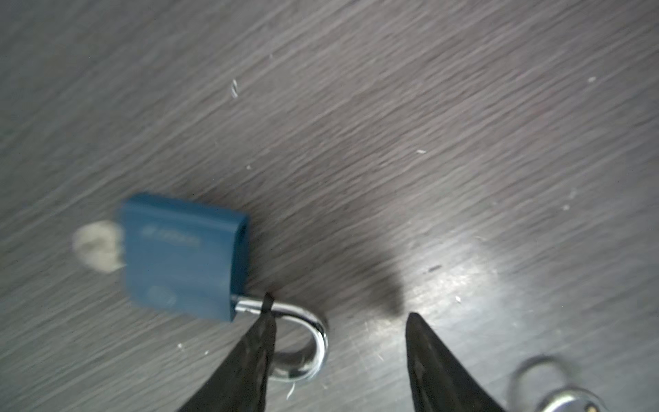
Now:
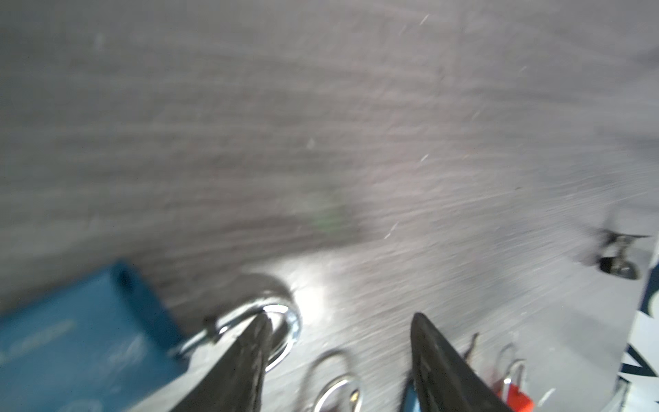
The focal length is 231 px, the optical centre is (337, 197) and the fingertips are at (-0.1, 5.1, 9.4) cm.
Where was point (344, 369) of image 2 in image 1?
[561, 380]
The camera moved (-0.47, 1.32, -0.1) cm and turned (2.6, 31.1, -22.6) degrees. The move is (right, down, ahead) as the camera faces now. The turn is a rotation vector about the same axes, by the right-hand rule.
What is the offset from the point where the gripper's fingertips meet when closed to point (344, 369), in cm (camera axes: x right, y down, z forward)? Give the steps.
In image 1: (561, 380)
Lens distortion: small
Corrected for the turn = (561, 380) rotated by (-2.6, -31.1, 22.6) degrees = (331, 393)
Disparity in y = 393 - 369 = 24 px
Pixels from centre = 393 - 197 = 196 px
Depth = (focal length * move down - pixels from centre * move ahead) / disparity = (231 * 1.32 - 196 * (-0.1)) / 24 = (304.92 - (-19.6)) / 24 = 324.52 / 24 = 13.5 cm
Right of the camera ≈ 0.3 cm
Down from the camera ≈ 9.5 cm
From the fingertips = (right, down, depth) - fingertips = (0.3, 9.5, 13.5) - (-0.1, 5.1, 9.4) = (0.4, 4.4, 4.1) cm
Would closing now pinch that exact spot? no
